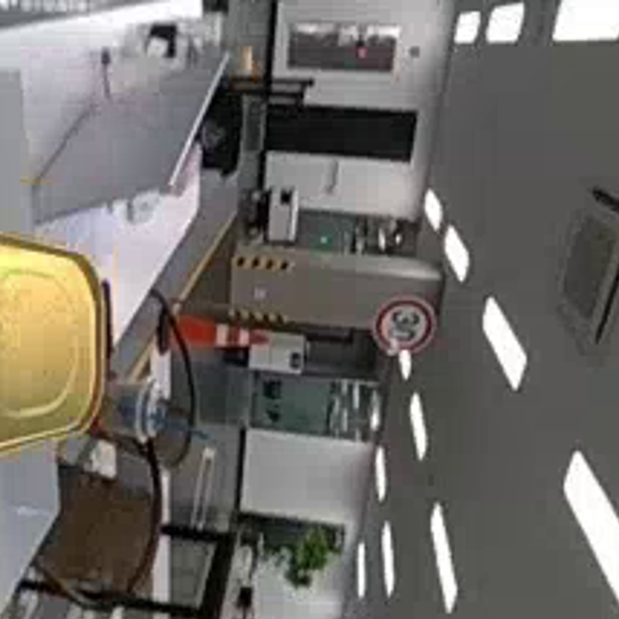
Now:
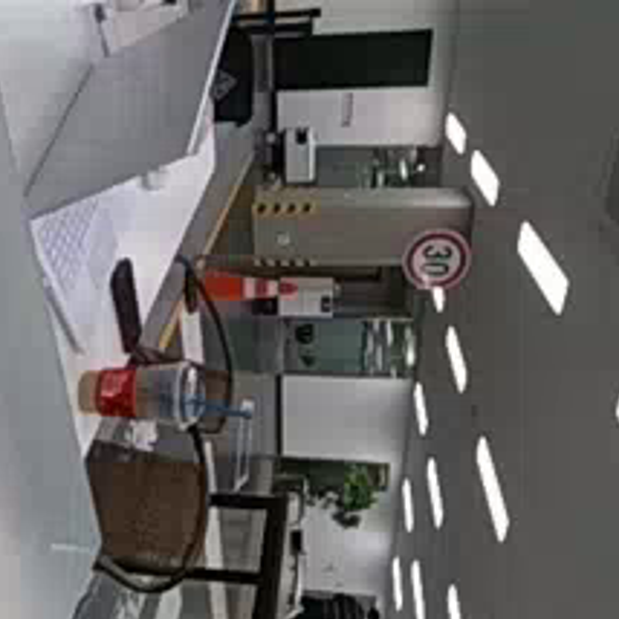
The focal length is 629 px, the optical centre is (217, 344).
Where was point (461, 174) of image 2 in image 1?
[435, 248]
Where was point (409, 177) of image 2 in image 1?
[386, 248]
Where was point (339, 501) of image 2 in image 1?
[293, 560]
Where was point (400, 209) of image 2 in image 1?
[375, 276]
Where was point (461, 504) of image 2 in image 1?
[412, 572]
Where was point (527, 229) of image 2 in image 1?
[492, 305]
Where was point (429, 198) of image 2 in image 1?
[403, 268]
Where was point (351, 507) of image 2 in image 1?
[304, 566]
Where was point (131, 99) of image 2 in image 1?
[125, 134]
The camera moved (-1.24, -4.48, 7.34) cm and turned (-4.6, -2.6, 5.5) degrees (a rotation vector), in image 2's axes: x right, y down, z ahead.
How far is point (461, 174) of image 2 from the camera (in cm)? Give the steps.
Same point in image 1: (435, 248)
Lens distortion: small
With the camera's turn undone = (435, 248) rotated by (4.6, 2.6, -5.5) degrees = (458, 171)
Parallax in x = 458 − 461 = -3 px, too small to triangulate
Depth by eye ≈ 823.1 cm
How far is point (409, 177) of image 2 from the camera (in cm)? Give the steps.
Same point in image 1: (386, 248)
Lens distortion: small
With the camera's turn undone = (386, 248) rotated by (4.6, 2.6, -5.5) degrees = (407, 176)
Parallax in x = 407 − 409 = -2 px, too small to triangulate
Depth by eye ≈ 997.4 cm
